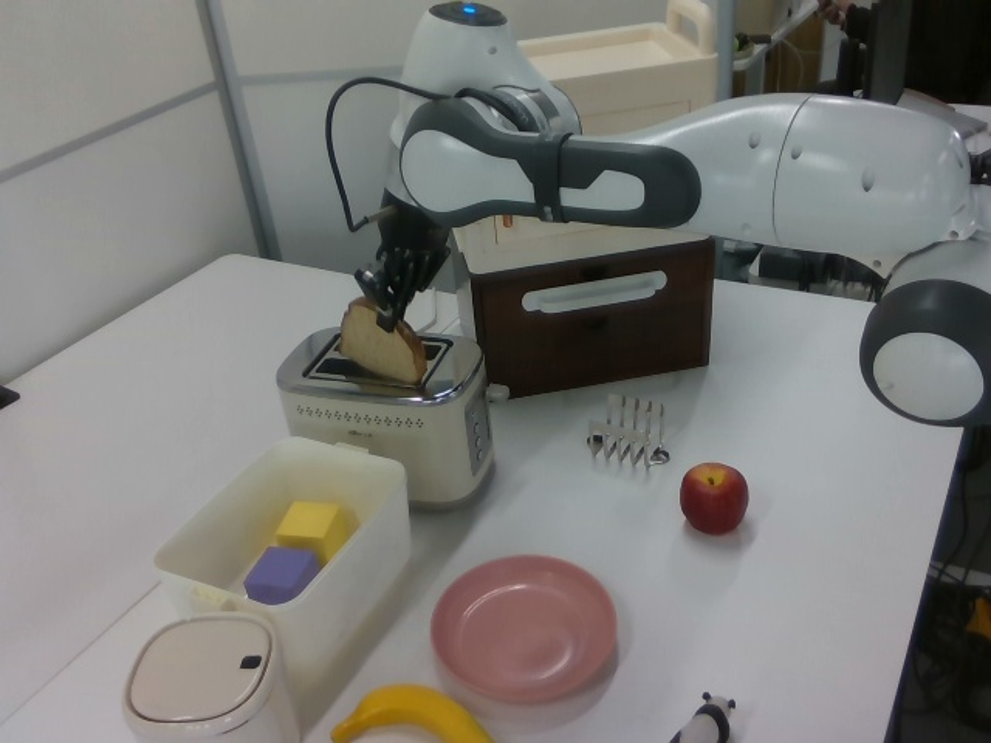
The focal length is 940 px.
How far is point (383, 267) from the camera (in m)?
0.96
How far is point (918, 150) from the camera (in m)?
0.61
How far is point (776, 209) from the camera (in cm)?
66.2
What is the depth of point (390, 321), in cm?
103.4
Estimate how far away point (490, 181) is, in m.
0.73
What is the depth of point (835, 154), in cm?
63.0
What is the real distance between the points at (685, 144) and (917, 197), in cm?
15.8
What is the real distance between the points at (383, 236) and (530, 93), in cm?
22.6
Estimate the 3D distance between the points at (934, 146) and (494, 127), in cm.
31.6
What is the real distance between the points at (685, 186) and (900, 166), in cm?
14.0
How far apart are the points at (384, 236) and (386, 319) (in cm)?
11.4
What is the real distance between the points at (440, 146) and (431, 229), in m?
0.20
